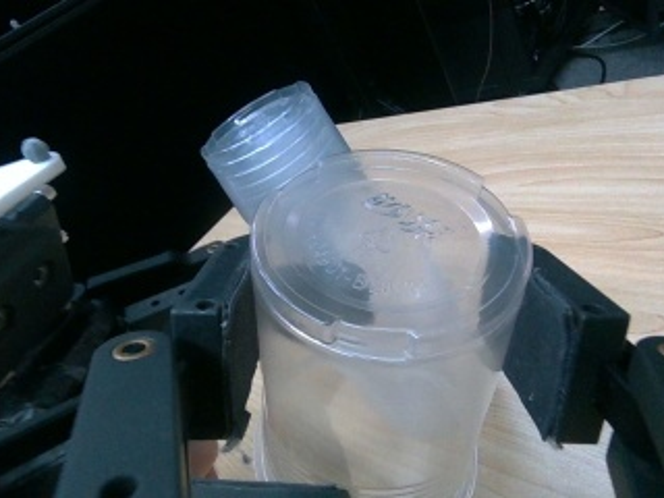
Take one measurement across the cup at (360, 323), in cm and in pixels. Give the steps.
Actual size ~ 5.0 cm
Edges: (258, 323), (511, 323)
Size in pixels = 511 - 258 = 253 px
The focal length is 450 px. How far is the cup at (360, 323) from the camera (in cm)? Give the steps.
Depth = focal length * actual size / size in pixels = 450 * 5.0 / 253 = 8.9 cm
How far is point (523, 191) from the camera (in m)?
0.351
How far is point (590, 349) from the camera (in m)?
0.075
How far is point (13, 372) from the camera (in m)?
0.132
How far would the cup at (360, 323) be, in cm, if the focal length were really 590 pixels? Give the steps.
Depth = focal length * actual size / size in pixels = 590 * 5.0 / 253 = 11.7 cm
